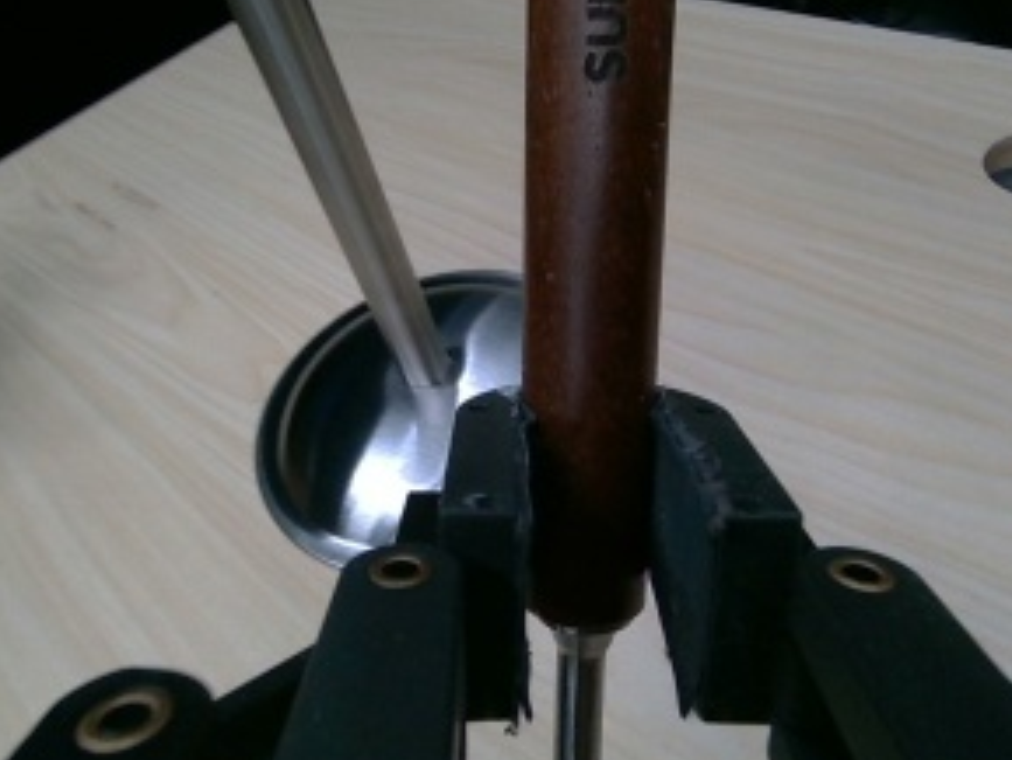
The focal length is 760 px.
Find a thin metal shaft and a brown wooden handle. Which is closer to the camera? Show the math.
Thin metal shaft: pixel (316, 124), depth ~ 20.2 cm
Brown wooden handle: pixel (600, 15), depth ~ 7.6 cm
Depths: 7.6 < 20.2
Closer to the camera: brown wooden handle
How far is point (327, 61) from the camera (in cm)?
19.5
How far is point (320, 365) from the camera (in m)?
0.315
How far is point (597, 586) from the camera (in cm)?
8.8
